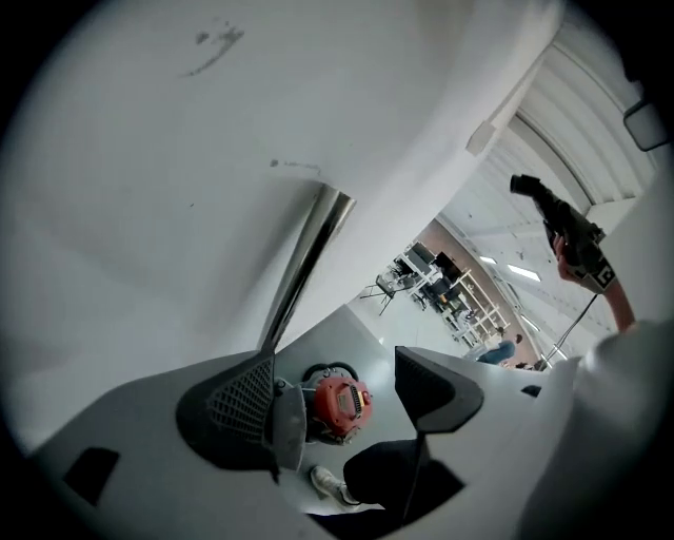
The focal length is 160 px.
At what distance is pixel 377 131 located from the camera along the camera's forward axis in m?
0.113

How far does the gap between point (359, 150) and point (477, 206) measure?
4.490 m

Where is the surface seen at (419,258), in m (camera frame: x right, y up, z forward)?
(2.211, 0.342, 4.018)

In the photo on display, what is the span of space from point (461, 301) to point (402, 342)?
12.769 feet

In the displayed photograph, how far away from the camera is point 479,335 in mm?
4180

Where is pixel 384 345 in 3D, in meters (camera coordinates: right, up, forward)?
(0.679, -1.068, 2.129)

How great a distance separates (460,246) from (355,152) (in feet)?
23.842

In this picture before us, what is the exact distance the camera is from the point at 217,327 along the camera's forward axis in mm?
177

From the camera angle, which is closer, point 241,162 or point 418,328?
point 241,162

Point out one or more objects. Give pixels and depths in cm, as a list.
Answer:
- metal wand (306, 265): 16.5 cm

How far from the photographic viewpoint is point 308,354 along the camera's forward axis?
1.026 metres

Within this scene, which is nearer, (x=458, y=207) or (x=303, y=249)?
(x=303, y=249)

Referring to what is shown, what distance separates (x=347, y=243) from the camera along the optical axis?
29.4cm

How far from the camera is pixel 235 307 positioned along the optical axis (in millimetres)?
177

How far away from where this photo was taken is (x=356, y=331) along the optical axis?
1.532 m

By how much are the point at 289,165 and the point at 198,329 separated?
0.202m

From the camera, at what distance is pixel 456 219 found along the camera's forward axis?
14.823 feet

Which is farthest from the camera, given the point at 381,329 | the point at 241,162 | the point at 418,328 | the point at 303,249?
the point at 418,328
